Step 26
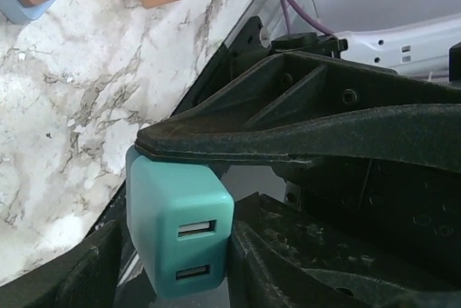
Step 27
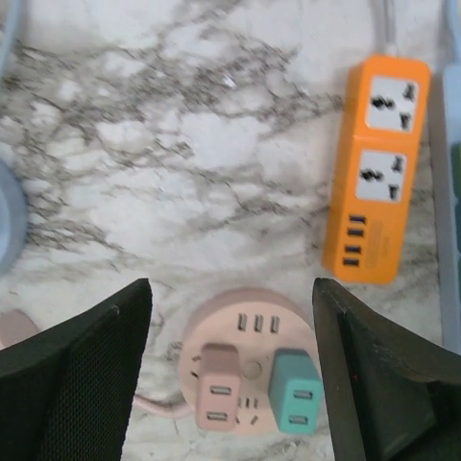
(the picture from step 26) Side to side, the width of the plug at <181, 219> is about 1.4 in.
